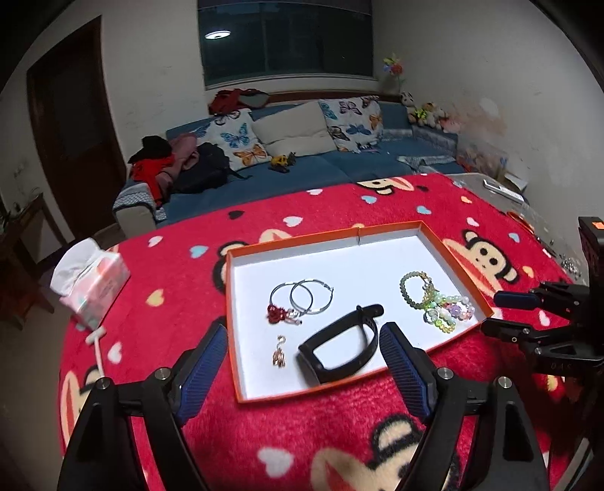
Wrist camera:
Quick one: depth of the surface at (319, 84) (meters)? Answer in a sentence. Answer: The distance from the camera to the surface at (319, 84) is 1.997 meters.
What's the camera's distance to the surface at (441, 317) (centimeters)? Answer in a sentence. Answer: Seen from the camera, the surface at (441, 317) lies at a depth of 24.5 centimeters.
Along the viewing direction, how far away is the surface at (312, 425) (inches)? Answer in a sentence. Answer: From the lens, the surface at (312, 425) is about 6.8 inches away.
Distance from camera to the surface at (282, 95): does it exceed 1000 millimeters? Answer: yes
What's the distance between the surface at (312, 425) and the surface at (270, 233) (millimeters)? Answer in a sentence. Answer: A straight line from the surface at (312, 425) to the surface at (270, 233) would be 282 millimeters long.
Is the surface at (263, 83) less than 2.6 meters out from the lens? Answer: yes
